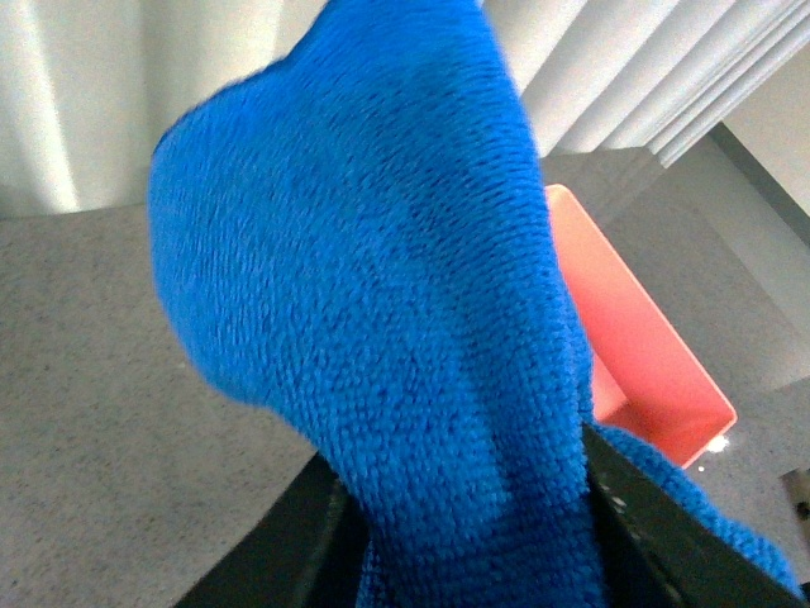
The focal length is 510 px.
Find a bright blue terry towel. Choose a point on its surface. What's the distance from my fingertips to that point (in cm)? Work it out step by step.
Where the fingertips would meet: pixel (448, 418), depth ≈ 10.2 cm
Bright blue terry towel: pixel (358, 281), depth ≈ 8.8 cm
Ahead = object depth - fingertip depth = 8.8 - 10.2 = -1.4 cm
Right of the fingertips ≈ -1.7 cm
Down from the fingertips ≈ -2.7 cm
Straight-line distance = √(ahead² + right² + down²) = √((-1.4)² + (-1.7)² + (-2.7)²) = 3.5 cm
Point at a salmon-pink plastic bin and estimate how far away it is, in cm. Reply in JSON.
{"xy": [653, 392], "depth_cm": 58.5}
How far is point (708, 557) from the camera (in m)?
0.061
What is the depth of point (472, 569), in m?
0.074
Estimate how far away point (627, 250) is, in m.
0.805
